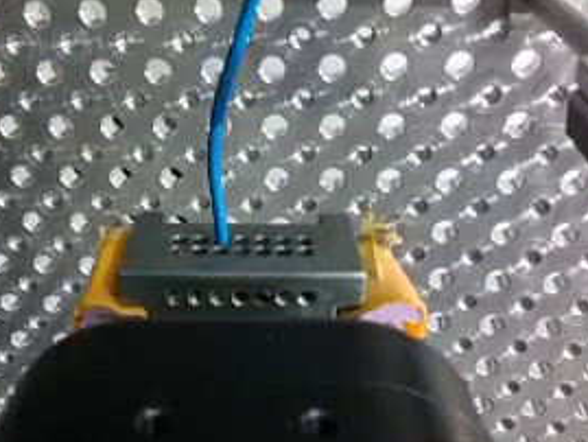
Distance of the point at 165,112 relative to the connector at 237,257? Round it.

12 centimeters

Is it the case that the point at 575,386 is closer to the camera than the connector at 237,257?

nope

Estimate how far from the lens the point at 438,103 is. Round it.

22 centimeters

